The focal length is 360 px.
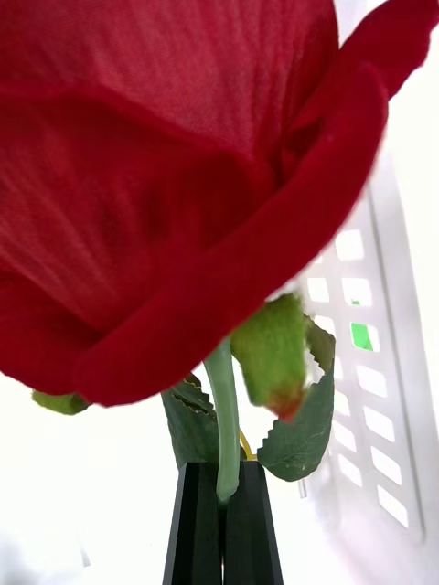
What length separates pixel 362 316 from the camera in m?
0.189

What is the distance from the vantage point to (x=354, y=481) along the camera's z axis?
0.763 feet

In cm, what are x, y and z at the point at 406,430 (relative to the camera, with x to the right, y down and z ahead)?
(9.4, 6.7, 17.6)

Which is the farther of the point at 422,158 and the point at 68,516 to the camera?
the point at 68,516

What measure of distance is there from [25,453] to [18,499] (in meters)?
0.030

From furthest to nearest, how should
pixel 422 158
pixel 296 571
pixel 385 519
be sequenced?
1. pixel 296 571
2. pixel 385 519
3. pixel 422 158

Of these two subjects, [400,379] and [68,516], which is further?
[68,516]

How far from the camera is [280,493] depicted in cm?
25.1

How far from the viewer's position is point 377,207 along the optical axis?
0.163 m

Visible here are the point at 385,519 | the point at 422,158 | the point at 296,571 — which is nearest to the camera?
the point at 422,158

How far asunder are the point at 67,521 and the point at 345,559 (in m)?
0.188

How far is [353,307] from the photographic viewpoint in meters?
0.195

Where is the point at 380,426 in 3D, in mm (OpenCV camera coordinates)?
(91, 72, 195)

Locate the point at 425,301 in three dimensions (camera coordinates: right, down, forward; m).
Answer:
(0.089, 0.003, 0.151)

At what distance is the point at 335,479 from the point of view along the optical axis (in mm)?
254

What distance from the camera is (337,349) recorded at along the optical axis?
0.217 m

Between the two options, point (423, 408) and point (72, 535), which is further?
point (72, 535)

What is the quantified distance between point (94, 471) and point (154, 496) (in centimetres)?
4.3

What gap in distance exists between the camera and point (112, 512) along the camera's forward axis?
0.764 feet

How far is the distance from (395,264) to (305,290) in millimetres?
85

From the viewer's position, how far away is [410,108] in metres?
0.149
